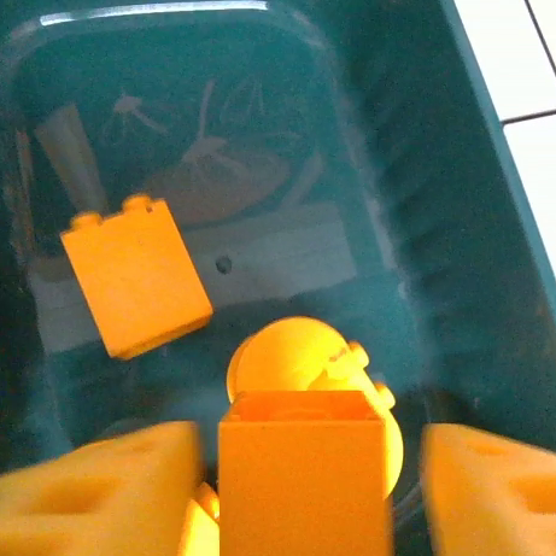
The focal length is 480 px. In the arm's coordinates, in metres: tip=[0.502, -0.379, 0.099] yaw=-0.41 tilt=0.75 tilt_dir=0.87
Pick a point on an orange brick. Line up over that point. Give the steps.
Orange brick: pixel (304, 475)
Where the gripper would land: (311, 446)
Gap right in the picture ≈ -0.005 m
Gap up in the picture ≈ -0.003 m
Picture right, in the arm's axes = (cos(yaw), sin(yaw)) = (cos(-0.41), sin(-0.41)) = (0.917, -0.399)
Picture up, in the arm's axes = (-sin(yaw), cos(yaw)) = (0.399, 0.917)
Move = gap right × picture right + gap up × picture up = -0.005 × (0.917, -0.399) + (-0.003) × (0.399, 0.917) = (-0.006, -0.001) m
New position = tip + move = (0.502, -0.379) + (-0.006, -0.001) = (0.496, -0.380) m
Distance to move = √((-0.006)² + (-0.001)²) = 0.006 m
Lined up already (within 0.02 m)? 0.006 < 0.02, so yes
